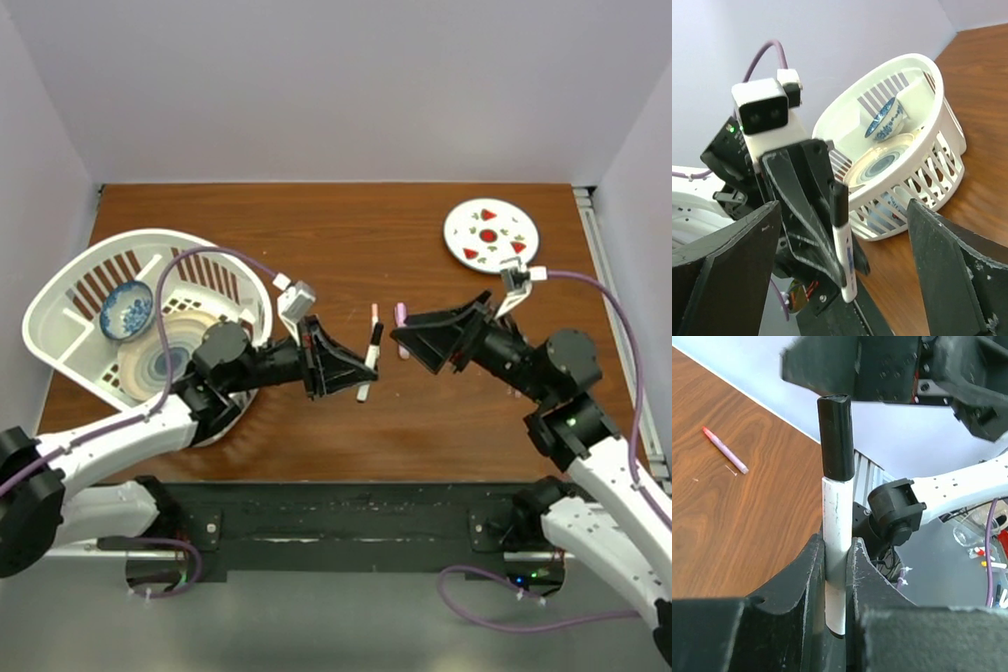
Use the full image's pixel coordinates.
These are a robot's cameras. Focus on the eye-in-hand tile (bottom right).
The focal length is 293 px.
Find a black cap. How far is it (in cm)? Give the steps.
Location: (835, 436)
Endpoints: (833, 397), (840, 481)
Span in the image = sqrt((840 - 833)^2 + (481 - 397)^2) = 84 px
True span: about 3.2 cm
Distance from the camera = focal length * true span / span in the image = 293 * 3.2 / 84 = 11.2 cm
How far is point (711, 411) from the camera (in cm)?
52.7
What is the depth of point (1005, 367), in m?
0.152
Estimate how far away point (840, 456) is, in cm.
11.0
